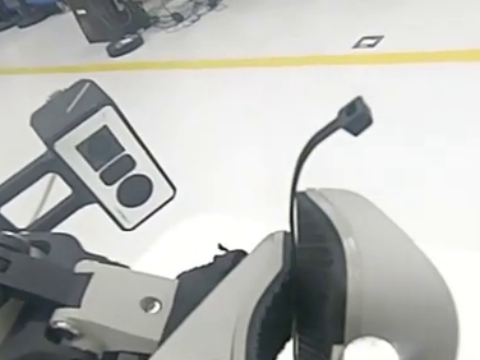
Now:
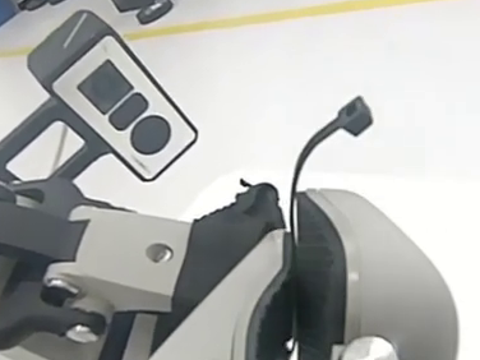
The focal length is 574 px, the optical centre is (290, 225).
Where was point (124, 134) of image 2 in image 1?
[111, 189]
